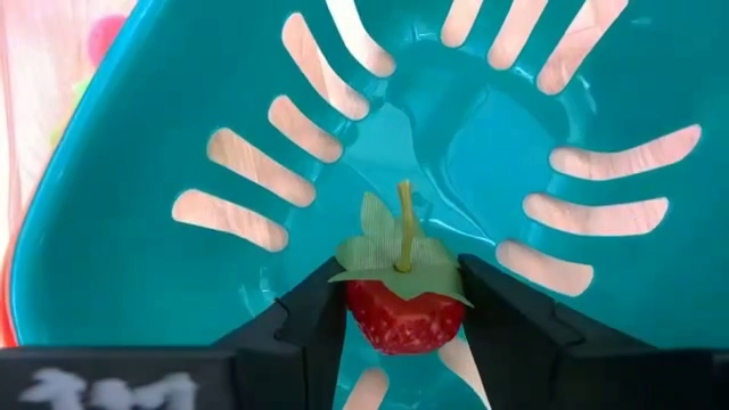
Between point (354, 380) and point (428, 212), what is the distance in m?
0.087

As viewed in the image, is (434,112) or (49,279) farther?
(434,112)

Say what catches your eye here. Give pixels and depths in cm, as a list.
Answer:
- small red toy strawberry (401, 317): 8.4 cm
- teal slotted plastic basket (136, 262): 12.3 cm

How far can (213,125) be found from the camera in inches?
5.48

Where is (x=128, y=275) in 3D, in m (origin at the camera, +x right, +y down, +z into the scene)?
(-0.078, 0.022, 0.120)

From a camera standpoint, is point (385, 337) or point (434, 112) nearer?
point (385, 337)

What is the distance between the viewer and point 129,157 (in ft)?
0.365

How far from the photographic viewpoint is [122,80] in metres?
0.100

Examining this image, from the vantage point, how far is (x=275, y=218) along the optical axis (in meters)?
0.187

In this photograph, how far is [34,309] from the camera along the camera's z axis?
0.094 m

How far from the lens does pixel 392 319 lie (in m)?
0.084

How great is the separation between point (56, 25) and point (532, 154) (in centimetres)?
28.9

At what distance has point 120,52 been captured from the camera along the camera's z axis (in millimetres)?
97

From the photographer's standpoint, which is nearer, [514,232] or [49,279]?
[49,279]

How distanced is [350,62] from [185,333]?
14.9cm

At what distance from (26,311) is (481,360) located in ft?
0.374

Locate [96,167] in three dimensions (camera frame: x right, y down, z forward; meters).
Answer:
(-0.076, -0.011, 0.102)

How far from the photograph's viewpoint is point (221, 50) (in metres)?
0.126
